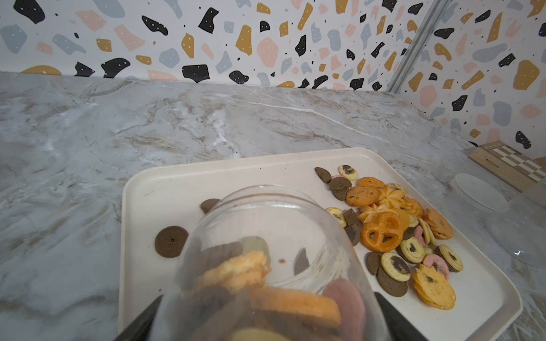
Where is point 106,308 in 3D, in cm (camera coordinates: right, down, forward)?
(-12.2, 9.5, 15.0)

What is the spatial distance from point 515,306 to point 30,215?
48.8 centimetres

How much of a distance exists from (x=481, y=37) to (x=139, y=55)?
0.825m

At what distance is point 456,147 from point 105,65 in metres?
0.775

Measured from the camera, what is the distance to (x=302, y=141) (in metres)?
0.384

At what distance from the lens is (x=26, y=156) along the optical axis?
23.0cm

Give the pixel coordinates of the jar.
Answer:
(268, 250)

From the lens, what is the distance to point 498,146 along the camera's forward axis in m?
0.500

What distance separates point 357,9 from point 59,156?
2.167ft

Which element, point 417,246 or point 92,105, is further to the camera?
point 92,105

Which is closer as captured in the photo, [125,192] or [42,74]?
[125,192]

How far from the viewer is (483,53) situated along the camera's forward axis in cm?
57.9

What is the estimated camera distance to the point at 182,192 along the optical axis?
238mm

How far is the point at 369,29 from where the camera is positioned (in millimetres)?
609

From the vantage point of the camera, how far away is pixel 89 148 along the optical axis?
0.259 meters

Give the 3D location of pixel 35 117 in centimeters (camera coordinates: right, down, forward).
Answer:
(-30.5, -6.3, 27.7)

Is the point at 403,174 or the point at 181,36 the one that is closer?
the point at 403,174

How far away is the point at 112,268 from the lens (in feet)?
0.556
